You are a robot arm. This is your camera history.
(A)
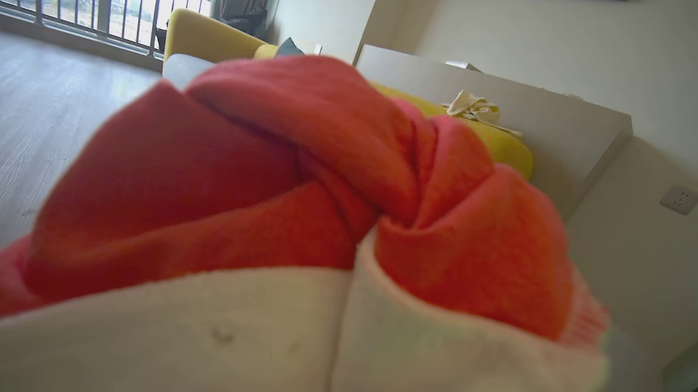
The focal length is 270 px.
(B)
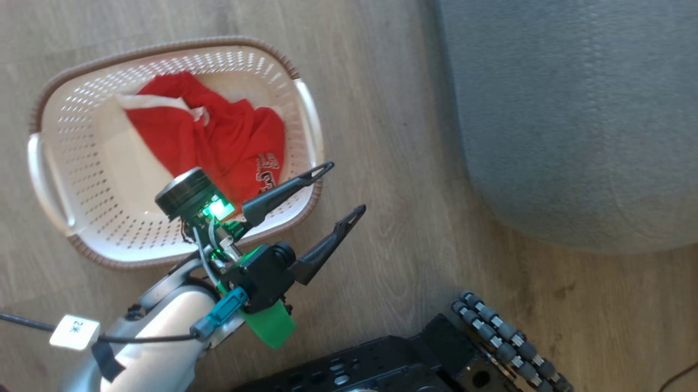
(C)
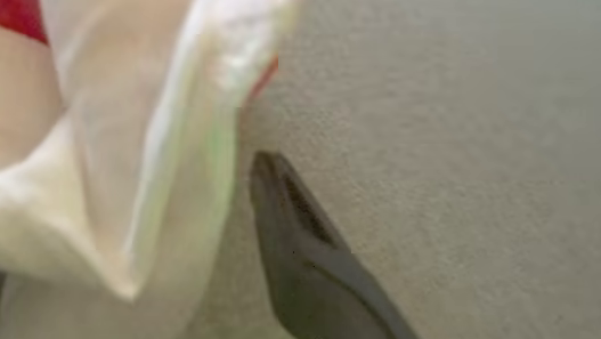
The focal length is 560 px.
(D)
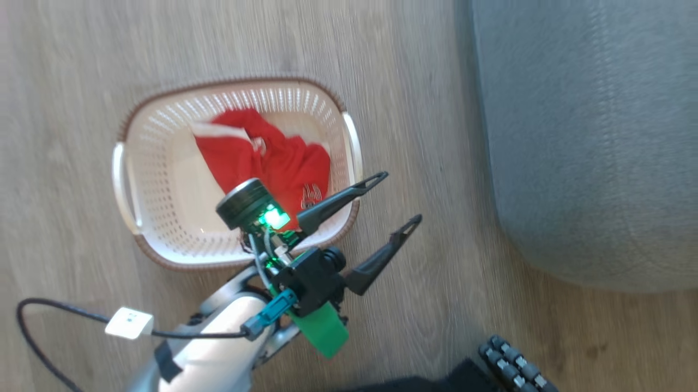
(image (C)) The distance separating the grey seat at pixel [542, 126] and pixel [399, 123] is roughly 11.3 centimetres.
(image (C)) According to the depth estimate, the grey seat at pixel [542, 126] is 35.3 centimetres from the camera.
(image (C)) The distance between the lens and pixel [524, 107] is 35.3 centimetres.
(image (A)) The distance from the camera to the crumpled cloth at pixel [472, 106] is 99.3 centimetres.
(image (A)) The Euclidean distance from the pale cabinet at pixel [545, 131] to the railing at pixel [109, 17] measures 361.1 centimetres.
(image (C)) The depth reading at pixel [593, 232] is 32.3 centimetres.
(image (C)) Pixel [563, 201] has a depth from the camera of 32.4 centimetres.
